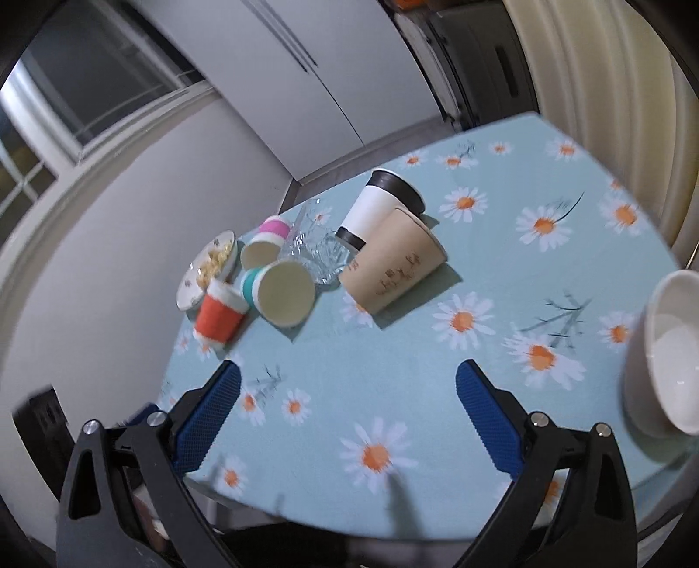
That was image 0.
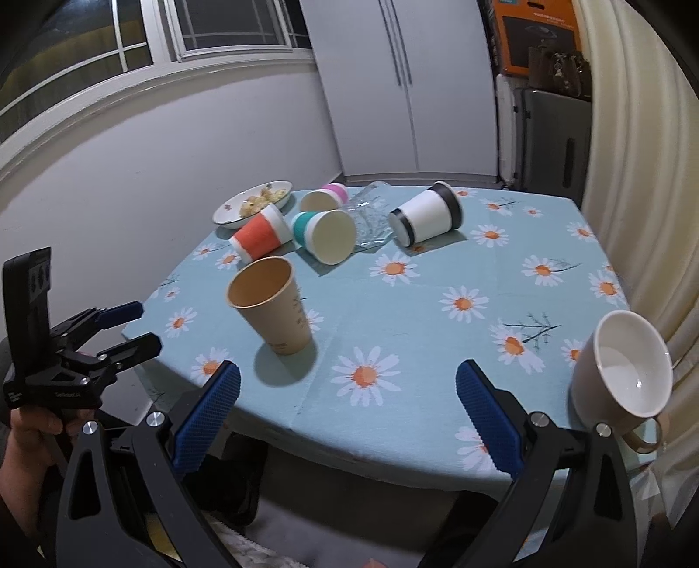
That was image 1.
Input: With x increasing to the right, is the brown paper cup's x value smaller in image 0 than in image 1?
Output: no
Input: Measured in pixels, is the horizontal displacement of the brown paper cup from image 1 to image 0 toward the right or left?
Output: right
